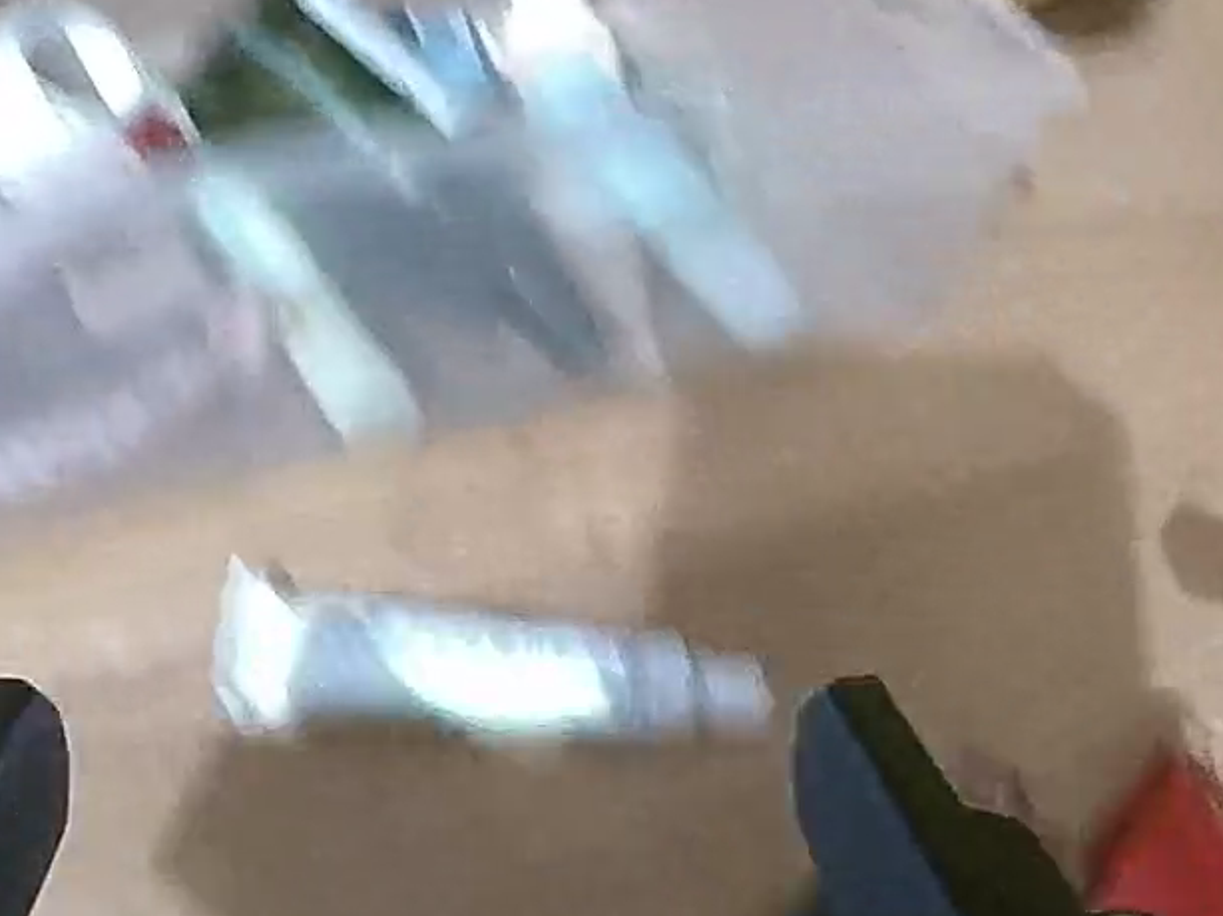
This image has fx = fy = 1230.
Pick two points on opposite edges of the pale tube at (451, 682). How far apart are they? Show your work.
Physical span ~ 9.0 cm
Endpoints: (216, 642), (750, 733)
Span in pixels = sqrt((750 - 216)**2 + (733 - 642)**2) = 542 px
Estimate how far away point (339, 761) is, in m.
0.185
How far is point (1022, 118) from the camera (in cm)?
22.0
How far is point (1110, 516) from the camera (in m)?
0.237
